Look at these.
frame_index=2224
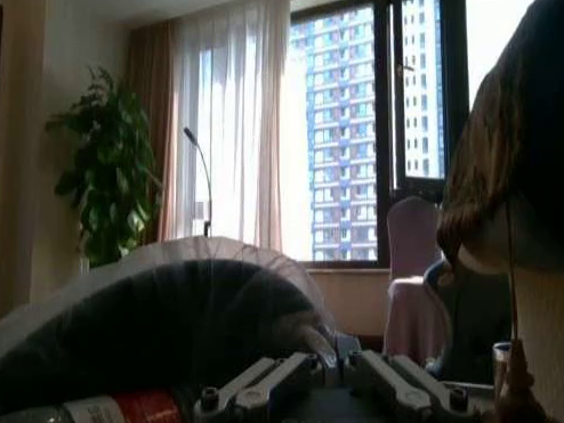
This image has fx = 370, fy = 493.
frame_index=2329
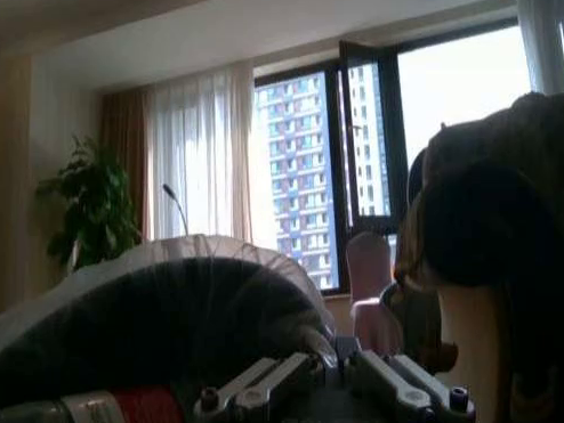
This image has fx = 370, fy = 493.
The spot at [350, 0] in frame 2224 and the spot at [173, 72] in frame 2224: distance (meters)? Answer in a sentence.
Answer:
The straight-line distance between the spot at [350, 0] in frame 2224 and the spot at [173, 72] in frame 2224 is 1.70 m.
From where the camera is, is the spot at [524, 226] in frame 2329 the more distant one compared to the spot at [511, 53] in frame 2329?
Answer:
No.
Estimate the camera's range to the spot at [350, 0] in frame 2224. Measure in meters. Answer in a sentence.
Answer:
The spot at [350, 0] in frame 2224 sits 3.21 m from the camera.
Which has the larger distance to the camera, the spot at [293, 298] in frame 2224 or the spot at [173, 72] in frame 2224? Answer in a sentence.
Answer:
Depth comparison of the spot at [293, 298] in frame 2224 and the spot at [173, 72] in frame 2224: the farther is the spot at [173, 72] in frame 2224.
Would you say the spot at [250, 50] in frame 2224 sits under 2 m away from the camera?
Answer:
No.
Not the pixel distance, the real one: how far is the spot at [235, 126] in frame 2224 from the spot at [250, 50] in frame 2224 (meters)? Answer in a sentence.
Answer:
The segment joining the spot at [235, 126] in frame 2224 and the spot at [250, 50] in frame 2224 has a length of 0.53 m.
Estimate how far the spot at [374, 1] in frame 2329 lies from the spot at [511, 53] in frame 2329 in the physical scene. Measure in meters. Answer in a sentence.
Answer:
From the spot at [511, 53] in frame 2329 to the spot at [374, 1] in frame 2329 it is 1.38 m.
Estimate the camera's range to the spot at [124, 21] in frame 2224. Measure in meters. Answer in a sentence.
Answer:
The range from the camera to the spot at [124, 21] in frame 2224 is 3.61 m.
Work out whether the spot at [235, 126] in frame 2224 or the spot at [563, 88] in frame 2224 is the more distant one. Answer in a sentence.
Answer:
Of the spot at [235, 126] in frame 2224 and the spot at [563, 88] in frame 2224, the one sitting further away is the spot at [235, 126] in frame 2224.
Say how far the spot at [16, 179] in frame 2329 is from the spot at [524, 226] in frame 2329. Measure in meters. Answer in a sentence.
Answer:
The spot at [16, 179] in frame 2329 and the spot at [524, 226] in frame 2329 are 3.60 m apart.
